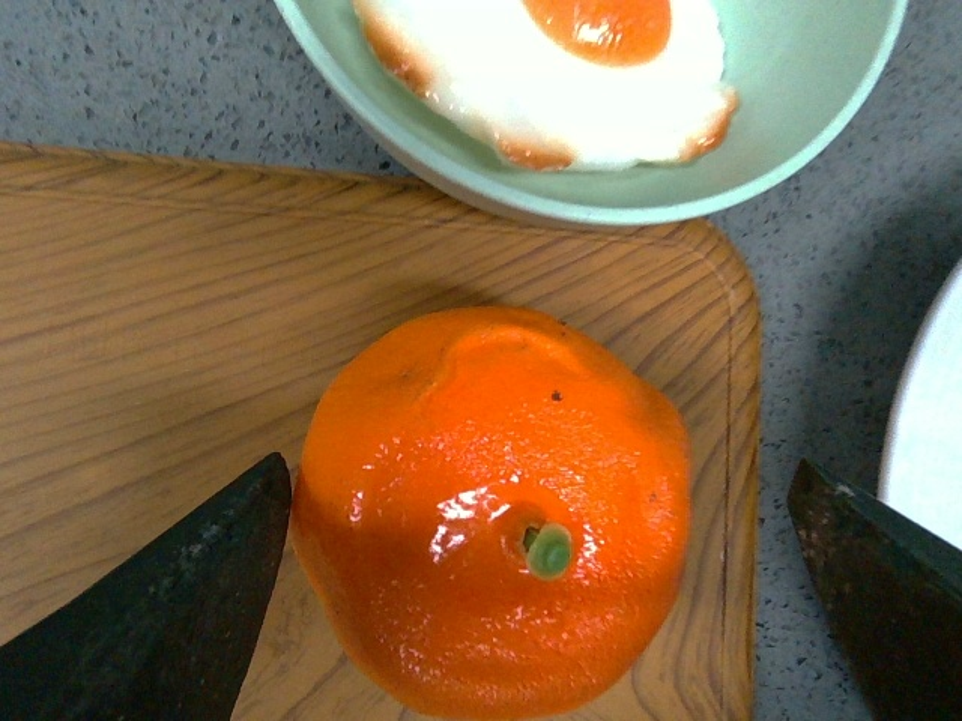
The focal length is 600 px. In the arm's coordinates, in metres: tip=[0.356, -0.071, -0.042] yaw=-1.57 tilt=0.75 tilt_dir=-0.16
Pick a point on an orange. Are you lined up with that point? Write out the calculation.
Orange: pixel (489, 517)
Where the gripper would land if lowered straight down: (540, 478)
Error right in the image ≈ -0.010 m
Error up in the image ≈ -0.007 m
Image right, in the arm's axes = (cos(yaw), sin(yaw)) = (cos(-1.57), sin(-1.57)) = (0.001, -1.000)
Image up, in the arm's axes = (-sin(yaw), cos(yaw)) = (1.000, 0.001)
Move = error right × image right + error up × image up = -0.010 × (0.001, -1.000) + (-0.007) × (1.000, 0.001) = (-0.007, 0.010) m
Target = tip + move = (0.356, -0.071) + (-0.007, 0.010) = (0.349, -0.061) m
Distance to move = √((-0.007)² + 0.010²) = 0.012 m
Lined up (within 0.02 m)? 0.012 < 0.02, so yes
